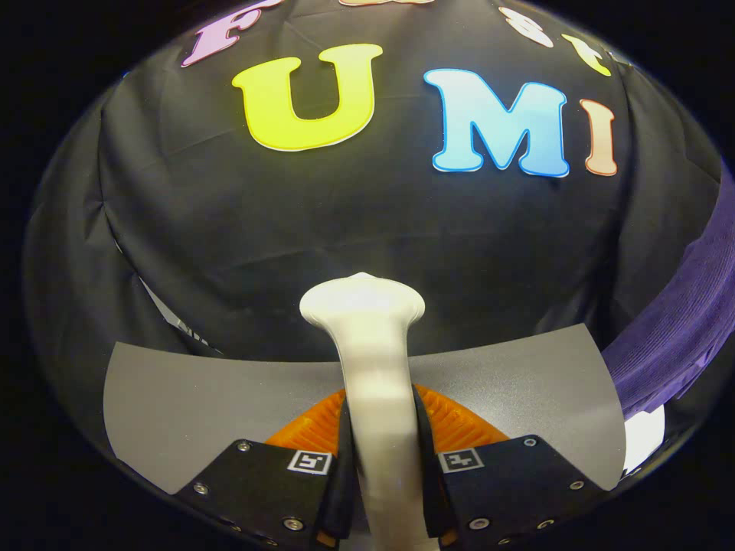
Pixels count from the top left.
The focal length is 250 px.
Question: i need the depth for point [355, 138]
Options: 491 millimetres | 197 millimetres | 125 millimetres | 311 millimetres
Answer: 491 millimetres

Question: Tell me how far into the scene point [445, 418] sits, measured from the camera.
Options: 95 millimetres | 64 millimetres | 207 millimetres | 140 millimetres
Answer: 95 millimetres

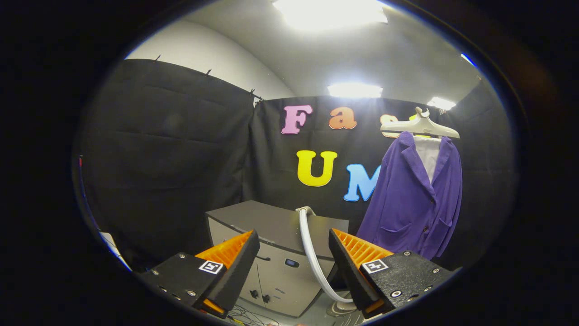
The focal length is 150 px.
Question: i need the depth for point [222, 215]
Options: 545 millimetres | 885 millimetres | 335 millimetres
Answer: 545 millimetres

Question: Tell me how far into the scene point [211, 103] sits, measured from the camera.
Options: 607 millimetres | 948 millimetres | 1482 millimetres
Answer: 948 millimetres

